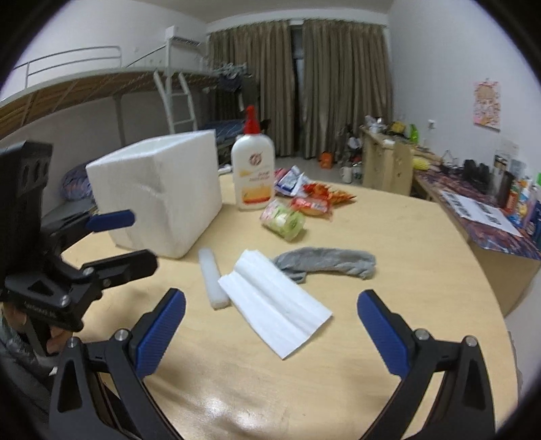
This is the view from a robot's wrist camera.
The depth at the spot at (232,407) is 13 cm.
The camera sees the white lotion pump bottle at (254,173) at a depth of 36 cm.
Between the white foam stick at (211,283) and the round wooden table at (423,237), the nearer to the camera turns out to be the white foam stick.
The estimated depth of the spot at (181,109) from the camera is 282 cm.
The spot at (423,148) lies at roughly 142 cm from the camera.
From where the picture was taken, the spot at (274,343) is about 17 cm away.
Measured from the camera, the spot at (340,82) is 261 cm away.
The estimated distance from the round wooden table at (423,237) to the white lotion pump bottle at (254,173) is 35 cm.
